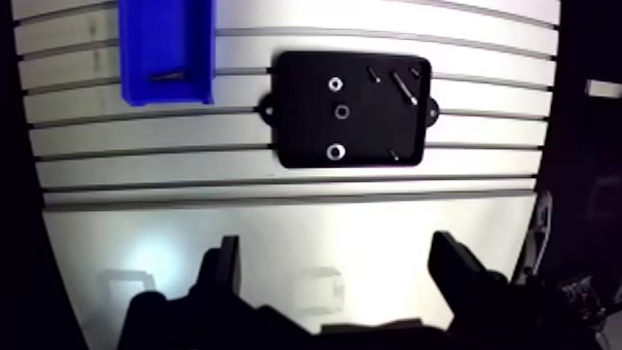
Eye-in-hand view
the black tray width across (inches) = 6
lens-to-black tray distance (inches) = 20
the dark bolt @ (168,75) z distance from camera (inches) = 18
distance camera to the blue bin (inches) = 18
